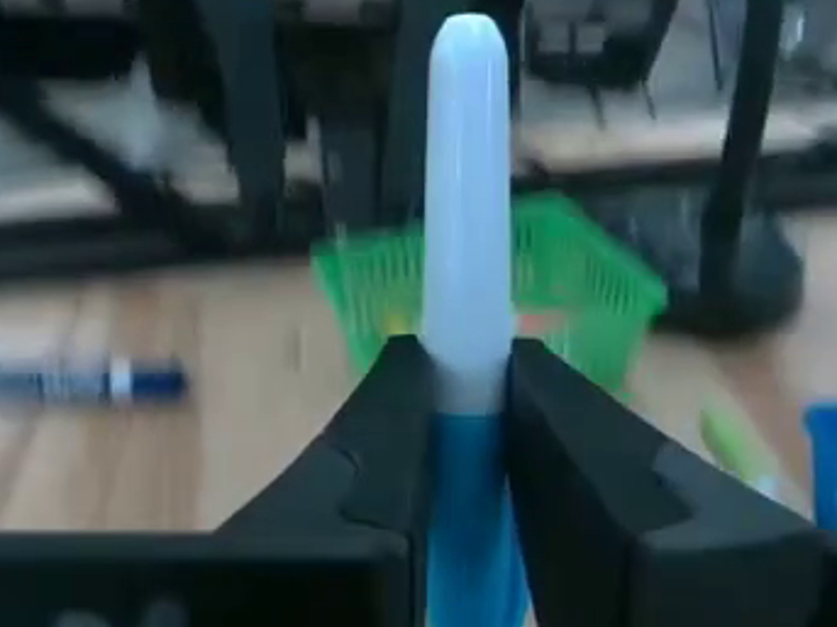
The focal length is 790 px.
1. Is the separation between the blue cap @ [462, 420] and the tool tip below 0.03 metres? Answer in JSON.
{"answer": true}
